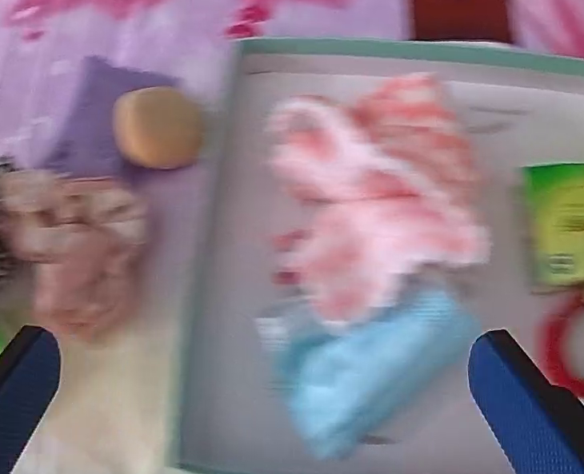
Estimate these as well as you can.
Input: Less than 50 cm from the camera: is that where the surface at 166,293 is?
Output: yes
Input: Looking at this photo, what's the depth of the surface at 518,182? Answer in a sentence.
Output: The camera sees the surface at 518,182 at a depth of 25 cm.
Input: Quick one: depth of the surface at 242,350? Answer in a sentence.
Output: From where the picture was taken, the surface at 242,350 is about 23 cm away.
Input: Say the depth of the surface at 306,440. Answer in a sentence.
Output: The depth of the surface at 306,440 is 22 cm.
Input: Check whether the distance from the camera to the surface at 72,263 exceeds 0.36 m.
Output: no
